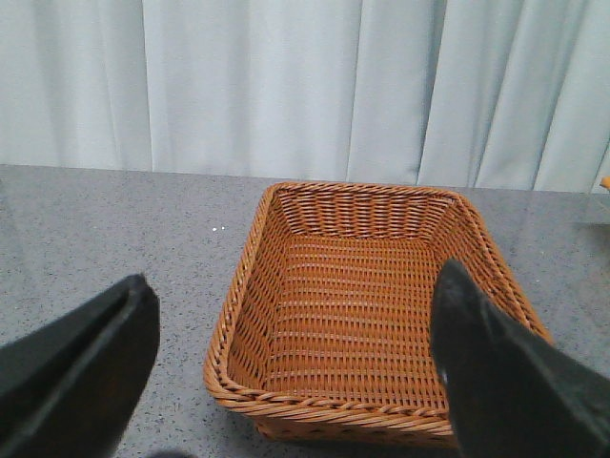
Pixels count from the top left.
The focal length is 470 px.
Locate the brown wicker basket and estimate the distance from the camera (centimetres). Write 'null' for anything that's not in the picture.
=> (372, 420), 27.2 centimetres
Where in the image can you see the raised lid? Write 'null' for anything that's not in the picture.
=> null
Is the point at (117, 75) further away from the camera than the point at (307, 435)? Yes or no?
=> Yes.
